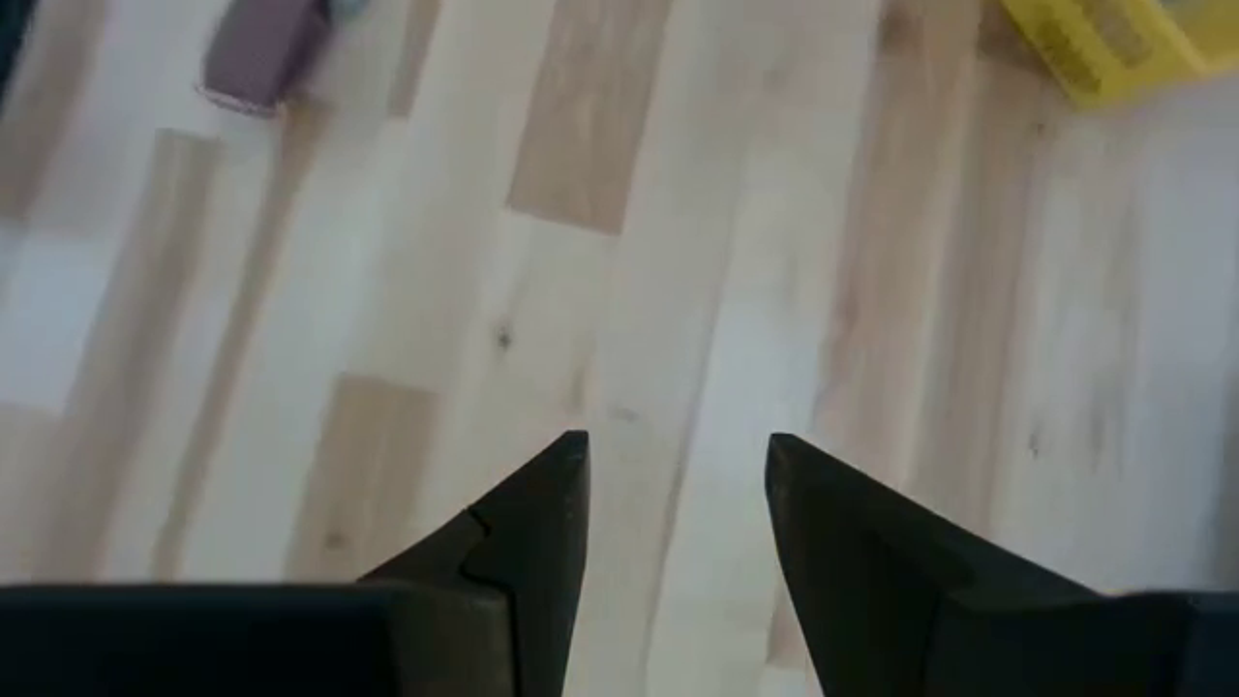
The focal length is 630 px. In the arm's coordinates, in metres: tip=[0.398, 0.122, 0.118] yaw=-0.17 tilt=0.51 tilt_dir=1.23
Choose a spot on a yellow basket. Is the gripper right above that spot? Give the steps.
Yellow basket: pixel (1125, 47)
Going straight down, the gripper lands at: (618, 452)
Error right in the picture ≈ 0.187 m
Error up in the picture ≈ 0.151 m
Picture right, in the arm's axes = (cos(yaw), sin(yaw)) = (cos(-0.17), sin(-0.17)) = (0.986, -0.169)
Picture up, in the arm's axes = (-sin(yaw), cos(yaw)) = (0.169, 0.986)
Move = error right × picture right + error up × picture up = 0.187 × (0.986, -0.169) + 0.151 × (0.169, 0.986) = (0.210, 0.117) m
Goal = tip + move = (0.398, 0.122) + (0.210, 0.117) = (0.608, 0.239) m
Length of the move = √(0.210² + 0.117²) = 0.240 m
Lined up (within 0.02 m)? 0.240 ≥ 0.02, so no
